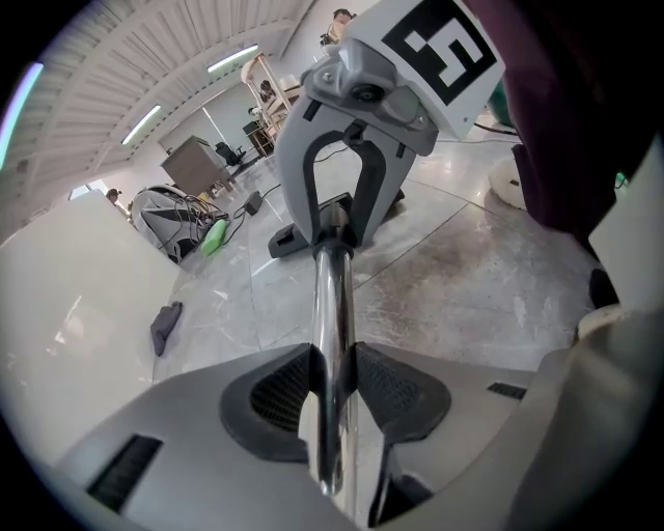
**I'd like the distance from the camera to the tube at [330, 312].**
Roughly 118 mm.

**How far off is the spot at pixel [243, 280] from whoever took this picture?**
Roughly 307 mm.

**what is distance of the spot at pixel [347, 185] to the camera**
Roughly 388 mm.

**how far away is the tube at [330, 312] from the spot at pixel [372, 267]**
Roughly 113 mm.

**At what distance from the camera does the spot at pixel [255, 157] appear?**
Roughly 3896 mm.

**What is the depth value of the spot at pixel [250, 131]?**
Roughly 3006 mm.

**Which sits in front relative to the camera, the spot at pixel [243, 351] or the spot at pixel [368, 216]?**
The spot at pixel [368, 216].

